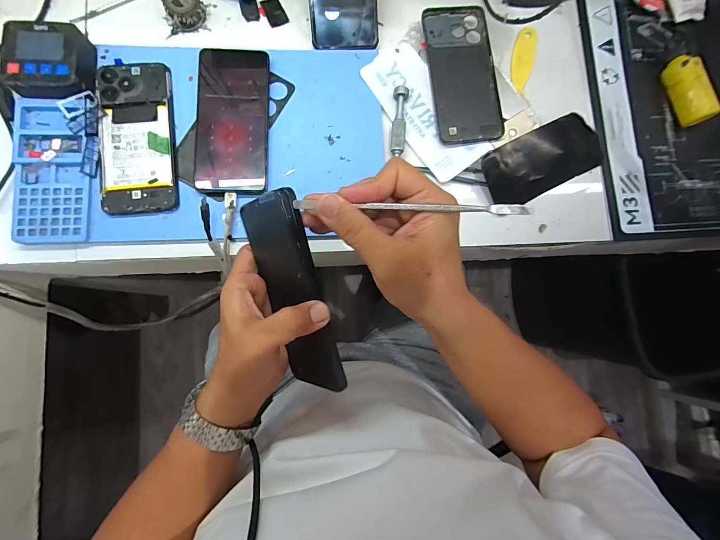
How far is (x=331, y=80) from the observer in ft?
1.31

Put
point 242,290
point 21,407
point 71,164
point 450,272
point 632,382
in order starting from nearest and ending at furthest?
point 450,272 < point 242,290 < point 71,164 < point 21,407 < point 632,382

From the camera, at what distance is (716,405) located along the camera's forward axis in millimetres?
1052

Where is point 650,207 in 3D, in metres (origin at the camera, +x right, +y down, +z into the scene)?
(0.359, -0.078, 0.425)

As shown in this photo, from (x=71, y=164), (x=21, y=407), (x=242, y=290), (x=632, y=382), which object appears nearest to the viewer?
(x=242, y=290)

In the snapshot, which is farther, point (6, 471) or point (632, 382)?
point (632, 382)

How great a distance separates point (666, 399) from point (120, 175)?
1.67 metres

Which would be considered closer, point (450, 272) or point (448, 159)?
point (450, 272)

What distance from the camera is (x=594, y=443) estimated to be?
318mm

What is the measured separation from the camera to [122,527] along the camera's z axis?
287mm

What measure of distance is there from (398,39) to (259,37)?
6.52 inches

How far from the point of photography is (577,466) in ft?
1.00

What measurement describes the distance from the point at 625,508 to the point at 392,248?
262mm

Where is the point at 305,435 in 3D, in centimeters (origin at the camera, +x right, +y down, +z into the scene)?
(-5.1, 15.6, 32.3)

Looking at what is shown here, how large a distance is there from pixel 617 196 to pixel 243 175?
0.45 meters

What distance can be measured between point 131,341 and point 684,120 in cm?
135.0

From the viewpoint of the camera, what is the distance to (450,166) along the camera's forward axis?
15.70 inches

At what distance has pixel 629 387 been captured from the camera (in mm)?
1217

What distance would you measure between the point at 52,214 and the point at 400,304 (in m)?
0.36

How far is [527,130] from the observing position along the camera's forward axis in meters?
0.41

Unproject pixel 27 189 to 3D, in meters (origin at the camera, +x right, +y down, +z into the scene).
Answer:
(-0.335, -0.081, 0.346)

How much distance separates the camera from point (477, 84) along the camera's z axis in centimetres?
41.0

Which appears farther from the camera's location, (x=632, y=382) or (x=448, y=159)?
(x=632, y=382)
